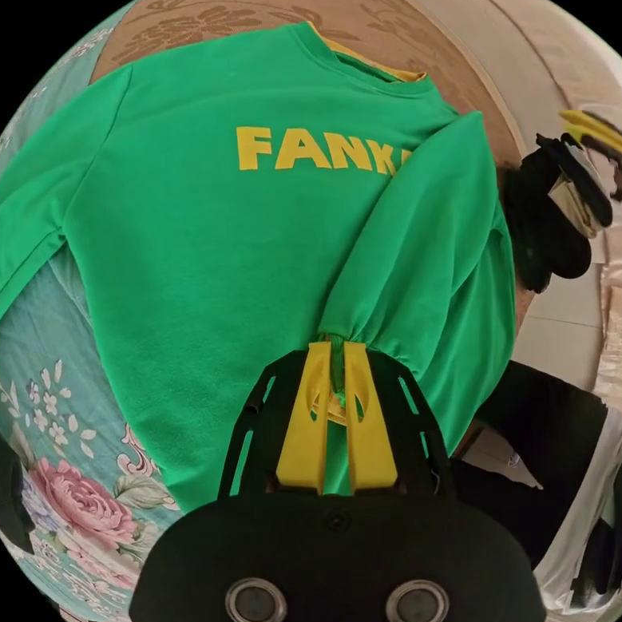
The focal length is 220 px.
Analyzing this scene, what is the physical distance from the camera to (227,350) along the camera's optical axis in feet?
0.542

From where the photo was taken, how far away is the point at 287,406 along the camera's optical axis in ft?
0.268

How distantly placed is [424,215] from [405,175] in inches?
2.01

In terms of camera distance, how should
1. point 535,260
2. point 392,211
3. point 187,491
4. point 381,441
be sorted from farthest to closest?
point 535,260, point 392,211, point 187,491, point 381,441

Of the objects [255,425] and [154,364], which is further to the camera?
[154,364]

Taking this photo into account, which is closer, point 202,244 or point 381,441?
point 381,441

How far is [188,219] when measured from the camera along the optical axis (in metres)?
0.158

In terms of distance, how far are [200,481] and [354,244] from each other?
0.841 ft

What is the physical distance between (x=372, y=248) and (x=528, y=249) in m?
0.474

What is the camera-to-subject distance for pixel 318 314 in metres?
0.191

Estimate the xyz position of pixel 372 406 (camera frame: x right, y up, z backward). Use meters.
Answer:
(0.023, -0.036, -0.078)

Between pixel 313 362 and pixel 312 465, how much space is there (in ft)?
0.170

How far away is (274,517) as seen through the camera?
0.041m

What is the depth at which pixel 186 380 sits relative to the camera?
0.154m

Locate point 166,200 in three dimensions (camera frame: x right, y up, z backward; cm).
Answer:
(-11.6, 9.0, -15.0)

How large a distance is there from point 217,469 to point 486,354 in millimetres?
398

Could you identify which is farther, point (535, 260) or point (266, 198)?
point (535, 260)

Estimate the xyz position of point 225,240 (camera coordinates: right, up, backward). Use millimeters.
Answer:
(-67, 56, -168)

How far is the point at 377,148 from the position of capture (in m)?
0.220

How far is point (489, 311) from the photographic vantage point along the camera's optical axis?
299mm

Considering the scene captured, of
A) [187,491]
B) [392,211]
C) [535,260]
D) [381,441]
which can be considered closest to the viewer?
[381,441]

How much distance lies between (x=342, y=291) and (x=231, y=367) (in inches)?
4.24

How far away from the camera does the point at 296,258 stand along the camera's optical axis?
7.34 inches
